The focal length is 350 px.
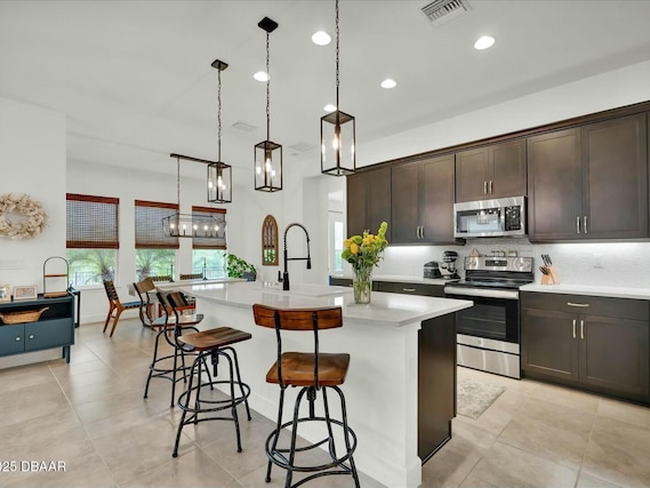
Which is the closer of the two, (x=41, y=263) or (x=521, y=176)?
(x=521, y=176)

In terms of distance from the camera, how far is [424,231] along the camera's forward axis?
459 centimetres

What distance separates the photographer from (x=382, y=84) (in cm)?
359

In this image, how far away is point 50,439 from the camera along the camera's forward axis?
254cm

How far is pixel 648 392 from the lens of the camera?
8.92 ft

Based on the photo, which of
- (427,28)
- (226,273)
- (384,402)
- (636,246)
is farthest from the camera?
(226,273)

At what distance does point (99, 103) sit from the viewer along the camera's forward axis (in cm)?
416

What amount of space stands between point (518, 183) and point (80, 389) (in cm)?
493

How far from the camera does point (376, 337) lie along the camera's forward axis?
2023 mm

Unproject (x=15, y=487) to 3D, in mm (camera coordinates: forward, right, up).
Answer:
(2050, -1752, -1382)

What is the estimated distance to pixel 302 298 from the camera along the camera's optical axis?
263cm

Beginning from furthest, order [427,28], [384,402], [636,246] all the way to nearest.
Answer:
1. [636,246]
2. [427,28]
3. [384,402]

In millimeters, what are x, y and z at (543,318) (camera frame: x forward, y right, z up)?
(3289, 2136, -726)

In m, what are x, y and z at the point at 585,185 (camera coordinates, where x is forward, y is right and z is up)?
(3.23, 2.52, 0.56)

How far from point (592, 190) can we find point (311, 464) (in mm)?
3402

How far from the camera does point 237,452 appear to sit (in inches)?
91.3

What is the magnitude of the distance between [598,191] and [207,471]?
392 cm

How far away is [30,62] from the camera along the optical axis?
3.30m

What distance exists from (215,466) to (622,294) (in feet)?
11.2

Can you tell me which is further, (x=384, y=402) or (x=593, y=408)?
(x=593, y=408)

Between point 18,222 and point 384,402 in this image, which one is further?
point 18,222

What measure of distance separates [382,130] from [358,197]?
1.05 metres

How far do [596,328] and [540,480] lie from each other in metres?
1.70
